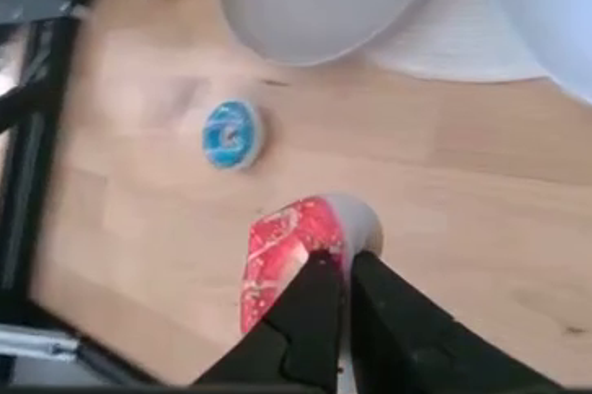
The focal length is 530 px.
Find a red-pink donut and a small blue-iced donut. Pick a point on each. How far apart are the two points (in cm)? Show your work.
Red-pink donut: pixel (279, 263), depth ≈ 11.6 cm
Small blue-iced donut: pixel (230, 134), depth ≈ 36.3 cm
Offset in the image plane ≈ 6.5 cm
Depth offset = 36.3 - 11.6 = 24.7 cm
Straight-line distance = sqrt(offset in the image plane^2 + depth offset^2) = sqrt(6.5^2 + 24.7^2) = 25.5 cm
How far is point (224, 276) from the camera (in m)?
0.38
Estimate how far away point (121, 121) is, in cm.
48.2
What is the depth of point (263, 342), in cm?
6.5
